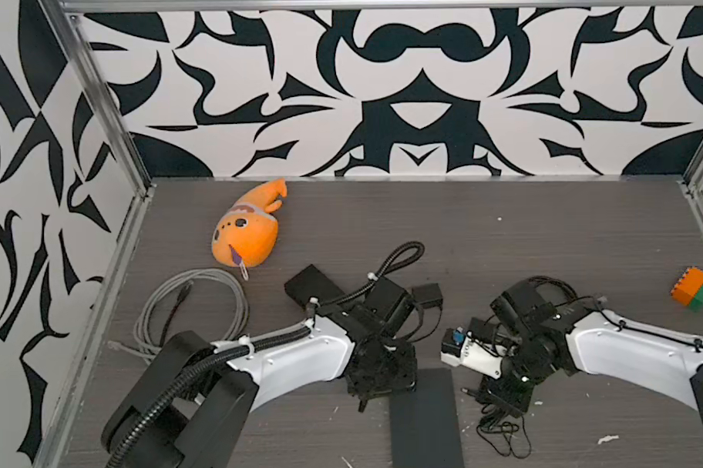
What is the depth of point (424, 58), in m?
1.078
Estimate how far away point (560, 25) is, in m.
1.028
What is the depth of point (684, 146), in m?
1.239
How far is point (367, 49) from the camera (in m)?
1.067
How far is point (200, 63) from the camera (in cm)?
108.0
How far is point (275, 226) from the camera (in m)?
1.072
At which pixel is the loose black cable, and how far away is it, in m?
(186, 285), 1.052 m
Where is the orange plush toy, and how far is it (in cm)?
(245, 239), 103.5 cm
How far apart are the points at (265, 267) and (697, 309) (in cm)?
77.5
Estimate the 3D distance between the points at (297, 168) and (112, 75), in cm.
39.4
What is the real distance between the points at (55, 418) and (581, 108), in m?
1.101
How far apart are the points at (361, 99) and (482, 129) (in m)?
0.260
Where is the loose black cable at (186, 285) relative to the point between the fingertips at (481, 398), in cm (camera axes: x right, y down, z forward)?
-51.0, -16.6, 13.5
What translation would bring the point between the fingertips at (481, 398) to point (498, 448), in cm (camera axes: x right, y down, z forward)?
1.8, 6.1, -4.9
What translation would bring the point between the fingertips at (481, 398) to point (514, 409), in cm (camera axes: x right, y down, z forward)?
3.1, -1.2, -10.4
